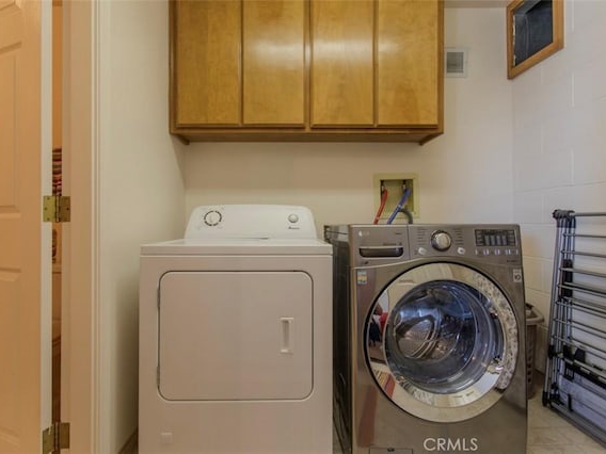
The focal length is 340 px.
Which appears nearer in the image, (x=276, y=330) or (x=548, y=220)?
(x=276, y=330)

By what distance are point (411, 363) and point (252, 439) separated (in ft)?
2.22

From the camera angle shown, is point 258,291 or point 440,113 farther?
point 440,113

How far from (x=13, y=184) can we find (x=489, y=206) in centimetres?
245

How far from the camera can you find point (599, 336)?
153cm

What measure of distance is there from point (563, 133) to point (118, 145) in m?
2.10

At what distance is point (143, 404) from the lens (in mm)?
1228

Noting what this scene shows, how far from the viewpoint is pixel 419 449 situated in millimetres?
1295

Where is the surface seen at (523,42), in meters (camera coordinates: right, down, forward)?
(1.30, -1.09, 2.07)

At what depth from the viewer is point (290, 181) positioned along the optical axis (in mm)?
2176

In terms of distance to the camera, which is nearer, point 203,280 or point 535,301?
point 203,280

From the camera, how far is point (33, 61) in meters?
1.15

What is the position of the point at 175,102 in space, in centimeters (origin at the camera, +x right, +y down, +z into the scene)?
(-68, -66, 182)

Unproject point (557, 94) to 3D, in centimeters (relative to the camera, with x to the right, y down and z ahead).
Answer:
(132, -69, 184)

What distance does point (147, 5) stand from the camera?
5.12 ft

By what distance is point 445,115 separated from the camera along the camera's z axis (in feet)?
7.25

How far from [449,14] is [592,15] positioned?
0.80 meters

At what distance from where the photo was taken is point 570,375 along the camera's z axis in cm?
165

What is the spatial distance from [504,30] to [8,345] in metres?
3.03

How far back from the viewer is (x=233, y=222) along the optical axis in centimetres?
181

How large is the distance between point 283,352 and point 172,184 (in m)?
1.16
